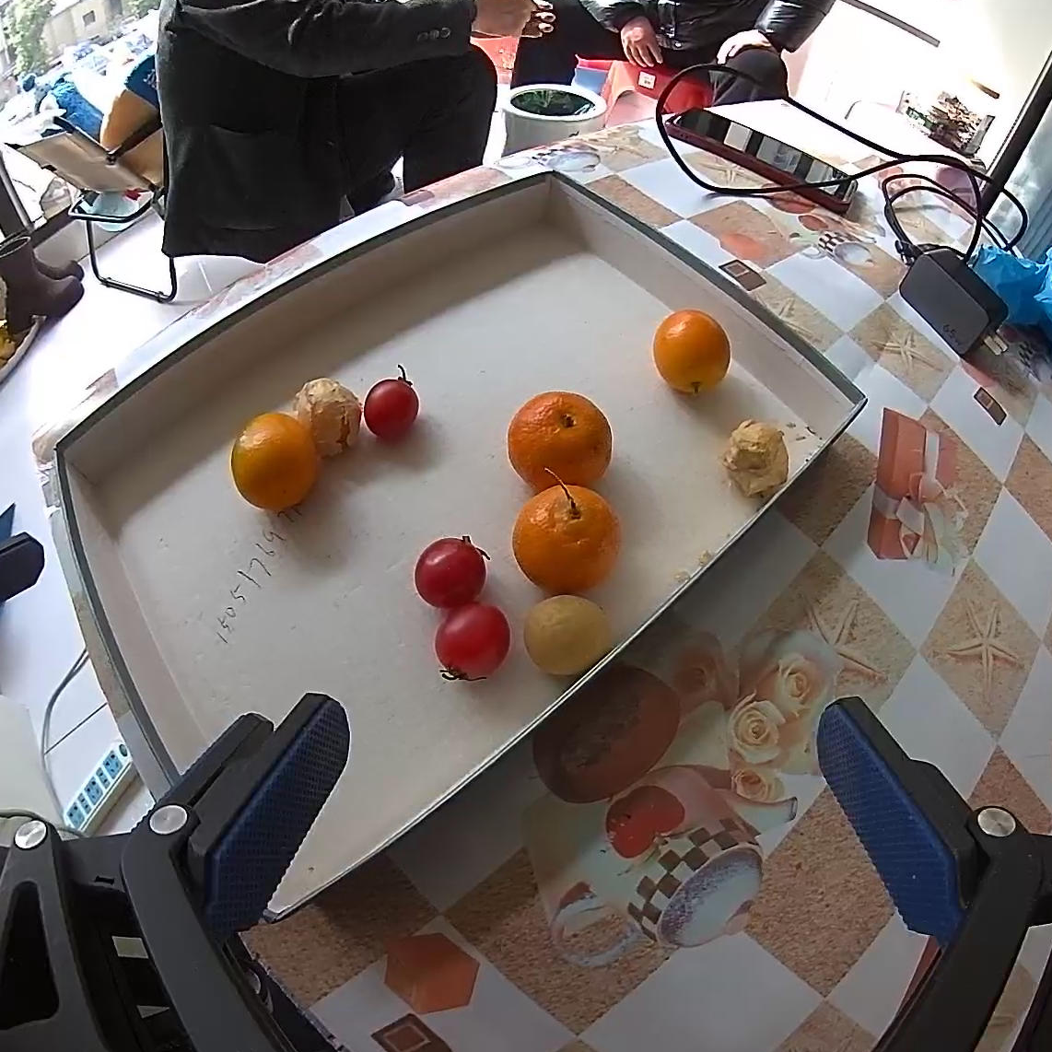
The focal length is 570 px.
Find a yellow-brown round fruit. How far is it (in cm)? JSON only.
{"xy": [566, 635], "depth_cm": 17.2}
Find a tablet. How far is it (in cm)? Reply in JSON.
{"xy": [760, 148], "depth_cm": 37.2}
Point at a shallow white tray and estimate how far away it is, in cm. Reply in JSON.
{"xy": [143, 570], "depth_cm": 18.0}
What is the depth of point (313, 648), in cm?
17.9
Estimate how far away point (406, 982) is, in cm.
13.6
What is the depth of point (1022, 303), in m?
0.304
